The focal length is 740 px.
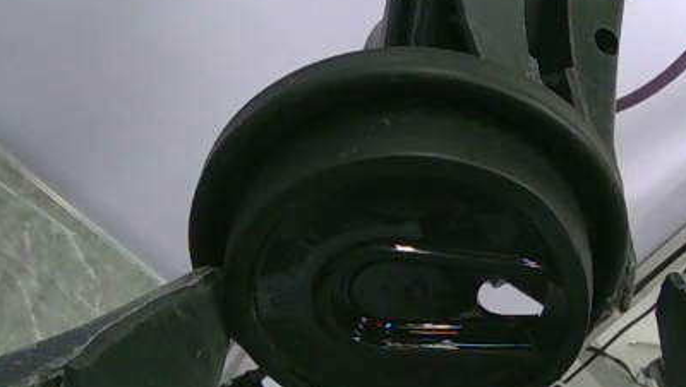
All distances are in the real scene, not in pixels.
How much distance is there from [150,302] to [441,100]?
5.8 cm

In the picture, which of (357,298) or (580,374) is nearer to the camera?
(357,298)

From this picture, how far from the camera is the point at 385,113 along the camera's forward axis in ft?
0.41

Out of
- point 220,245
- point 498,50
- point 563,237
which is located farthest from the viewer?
point 498,50

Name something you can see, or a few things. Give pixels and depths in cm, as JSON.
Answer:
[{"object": "lid", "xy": [412, 247], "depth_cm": 13.0}]

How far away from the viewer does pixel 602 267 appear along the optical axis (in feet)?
0.46

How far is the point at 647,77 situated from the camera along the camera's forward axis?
2.604 feet

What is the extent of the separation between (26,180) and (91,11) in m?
0.20

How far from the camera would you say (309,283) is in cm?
13.6

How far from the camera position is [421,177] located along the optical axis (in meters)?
0.12

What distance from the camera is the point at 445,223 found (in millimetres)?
128

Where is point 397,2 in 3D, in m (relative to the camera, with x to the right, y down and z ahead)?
(0.017, -0.058, 0.227)

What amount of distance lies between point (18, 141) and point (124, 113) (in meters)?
0.14

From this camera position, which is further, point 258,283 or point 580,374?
point 580,374

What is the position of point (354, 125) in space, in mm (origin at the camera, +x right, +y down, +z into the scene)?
(2, -11, 126)

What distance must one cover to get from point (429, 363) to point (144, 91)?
2.669ft

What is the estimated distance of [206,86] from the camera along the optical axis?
0.89 metres

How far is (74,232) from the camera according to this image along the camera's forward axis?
88.5cm
